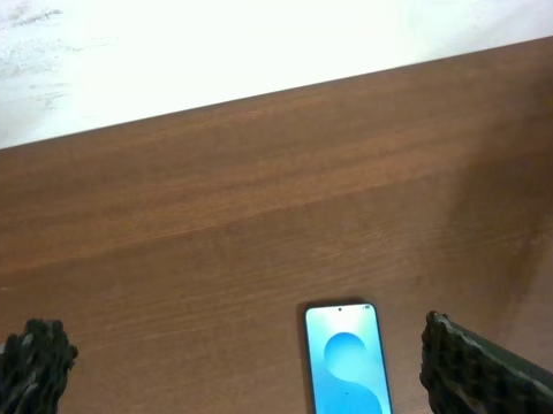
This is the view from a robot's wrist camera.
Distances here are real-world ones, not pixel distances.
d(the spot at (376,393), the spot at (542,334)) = 19.3 centimeters
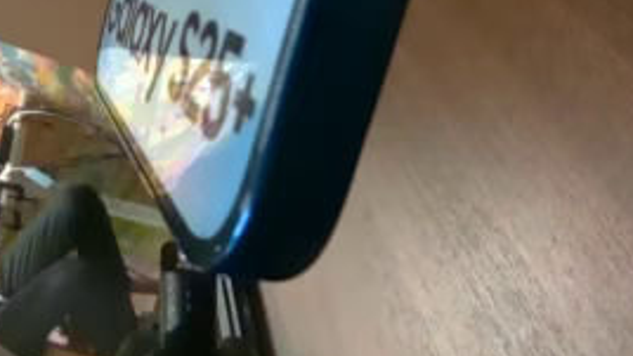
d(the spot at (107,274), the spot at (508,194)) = 163.2 centimeters
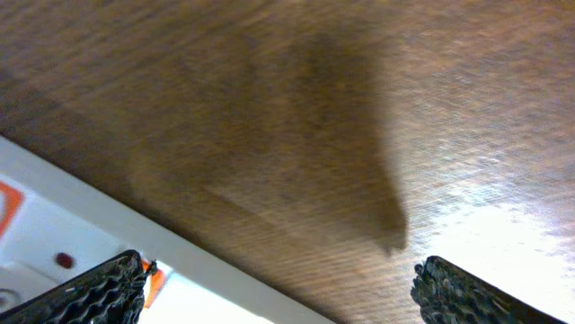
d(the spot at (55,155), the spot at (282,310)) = 10.9 centimeters
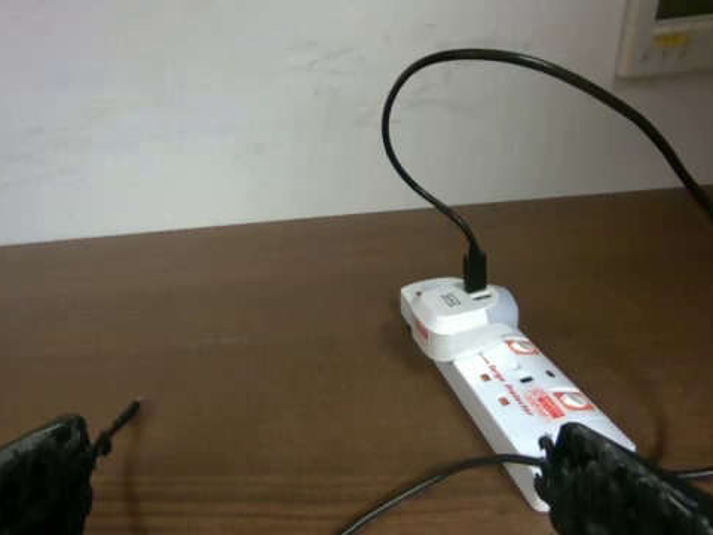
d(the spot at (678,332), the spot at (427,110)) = 34.0 centimeters
